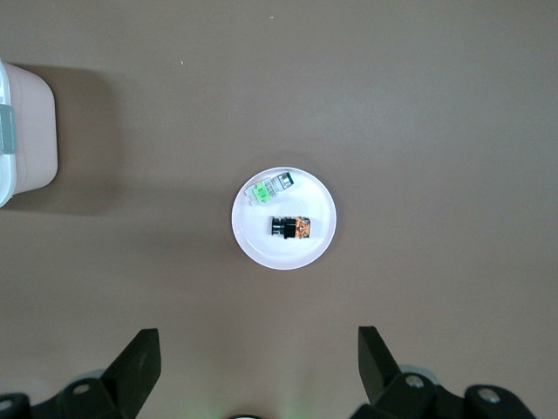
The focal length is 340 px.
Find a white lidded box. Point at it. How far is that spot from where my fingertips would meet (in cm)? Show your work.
Where the fingertips would meet: at (258, 333), depth ≈ 16.4 cm
White lidded box: at (22, 132), depth ≈ 48.8 cm
Ahead = object depth − fingertip depth = 48.8 − 16.4 = 32.4 cm
Right of the fingertips ≈ -36.7 cm
Down from the fingertips ≈ -17.5 cm
Total distance = √(ahead² + right² + down²) = √(32.4² + (-36.7)² + (-17.5)²) = 52.0 cm
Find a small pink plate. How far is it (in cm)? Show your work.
Pixel: (283, 258)
Opposite edges: (231, 218), (336, 218)
Span in the image = 336 − 231 = 105 px
Physical span ≈ 18.6 cm
Distance from the camera = focal length × physical span / span in the image = 340 × 18.6 / 105 = 60.2 cm
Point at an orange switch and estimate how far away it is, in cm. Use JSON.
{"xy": [293, 229], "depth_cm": 58.8}
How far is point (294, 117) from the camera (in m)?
0.583
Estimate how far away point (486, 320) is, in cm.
63.8
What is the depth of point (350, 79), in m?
0.568
